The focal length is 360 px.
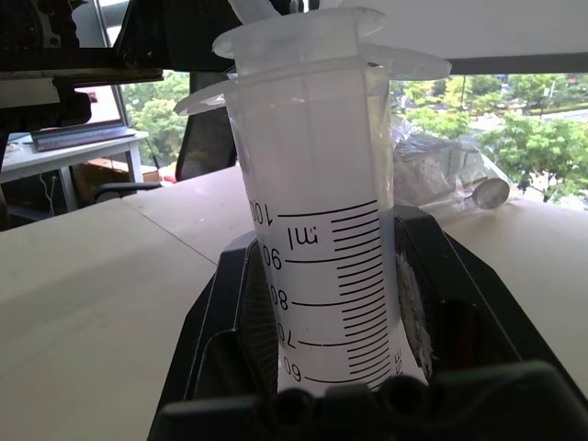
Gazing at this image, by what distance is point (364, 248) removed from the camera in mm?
80

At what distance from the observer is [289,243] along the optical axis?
80 mm

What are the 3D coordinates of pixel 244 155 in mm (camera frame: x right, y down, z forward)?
(-10, -15, 81)

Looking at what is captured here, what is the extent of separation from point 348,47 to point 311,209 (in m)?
0.03

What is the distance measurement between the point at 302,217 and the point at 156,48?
8.0cm

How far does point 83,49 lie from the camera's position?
4.17 inches

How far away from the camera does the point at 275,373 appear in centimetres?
7.9

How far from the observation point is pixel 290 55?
73mm

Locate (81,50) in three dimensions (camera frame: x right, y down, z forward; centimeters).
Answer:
(-6.1, -5.0, 10.5)

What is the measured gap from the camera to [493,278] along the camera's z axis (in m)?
0.07

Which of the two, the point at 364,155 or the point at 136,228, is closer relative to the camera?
the point at 364,155

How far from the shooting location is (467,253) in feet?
0.23

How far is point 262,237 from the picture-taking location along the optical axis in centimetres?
8.5

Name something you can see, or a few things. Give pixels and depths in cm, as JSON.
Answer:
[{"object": "syringe", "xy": [317, 249], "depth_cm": 7.8}]

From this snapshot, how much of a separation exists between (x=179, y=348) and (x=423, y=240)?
0.171 ft

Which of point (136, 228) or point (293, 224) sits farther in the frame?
point (136, 228)

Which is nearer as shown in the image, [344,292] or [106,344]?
[344,292]

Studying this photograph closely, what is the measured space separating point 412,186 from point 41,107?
1.323 feet
